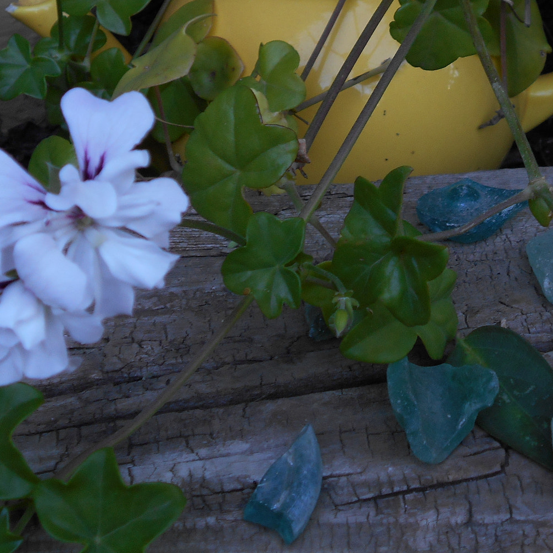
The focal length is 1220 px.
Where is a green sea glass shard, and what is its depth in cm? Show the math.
Pixel: (439, 403)
Opposite edges: (400, 423), (496, 376)
Span in pixels = sqrt((496 - 400)^2 + (423 - 376)^2) = 107 px
Real span ≈ 2.9 cm
Distance = focal length * real span / span in pixels = 1220 * 2.9 / 107 = 33.1 cm
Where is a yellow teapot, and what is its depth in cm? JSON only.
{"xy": [415, 94], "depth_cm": 44.7}
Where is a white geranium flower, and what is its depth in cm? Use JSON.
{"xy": [83, 209], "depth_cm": 25.3}
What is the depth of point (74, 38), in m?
0.435
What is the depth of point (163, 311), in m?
0.379
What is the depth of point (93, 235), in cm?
26.2
